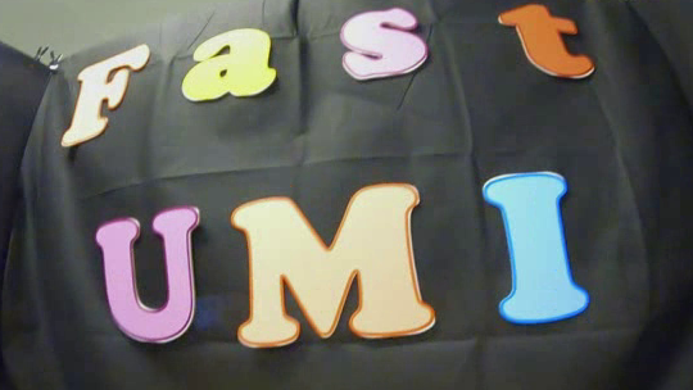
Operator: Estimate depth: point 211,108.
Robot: Its depth is about 870 mm.
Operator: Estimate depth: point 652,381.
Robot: Its depth is about 538 mm.
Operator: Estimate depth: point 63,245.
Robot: Its depth is about 800 mm.
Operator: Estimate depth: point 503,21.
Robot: Its depth is about 864 mm.
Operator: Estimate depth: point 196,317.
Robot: Its depth is about 709 mm.
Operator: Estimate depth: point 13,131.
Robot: Its depth is about 891 mm.
